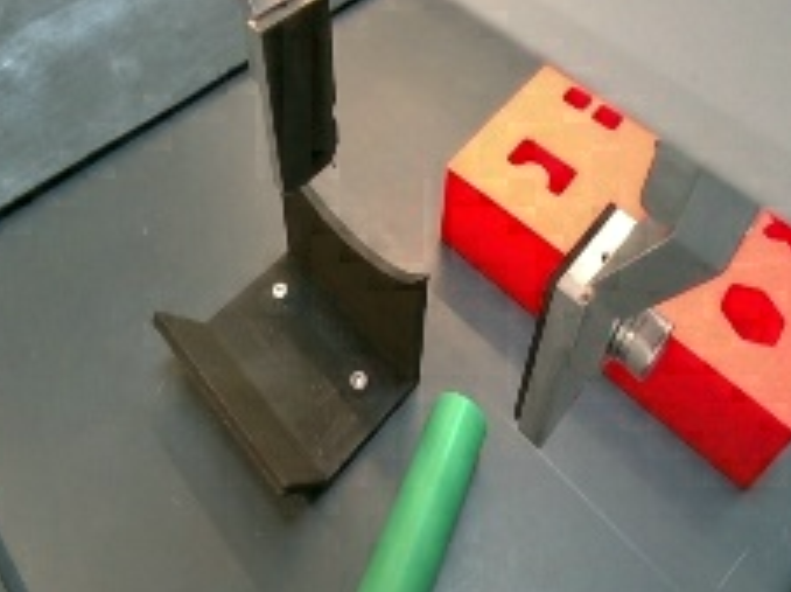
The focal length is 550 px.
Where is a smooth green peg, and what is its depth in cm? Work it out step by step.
Position in the image: (421, 516)
Edges: (390, 508), (453, 530)
Size in the image = sqrt((453 - 390)^2 + (530 - 508)^2) = 67 px
Actual size ≈ 3.3 cm
Depth = focal length * actual size / size in the image = 550 * 3.3 / 67 = 27.1 cm
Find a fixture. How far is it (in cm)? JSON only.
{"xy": [299, 348], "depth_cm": 34.4}
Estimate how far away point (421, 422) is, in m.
0.331
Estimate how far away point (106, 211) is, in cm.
40.5
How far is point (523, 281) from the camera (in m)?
0.361
